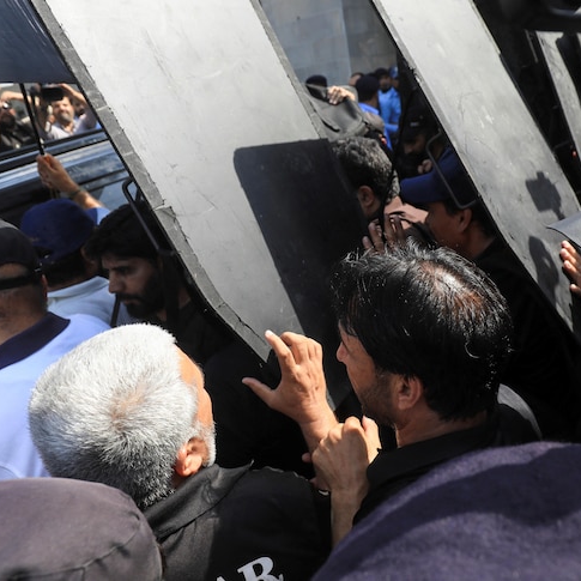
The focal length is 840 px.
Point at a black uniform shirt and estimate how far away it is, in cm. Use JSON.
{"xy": [437, 453], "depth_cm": 108.4}
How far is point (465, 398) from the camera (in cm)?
110.9
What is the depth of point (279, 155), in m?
1.288
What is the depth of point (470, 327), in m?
1.096
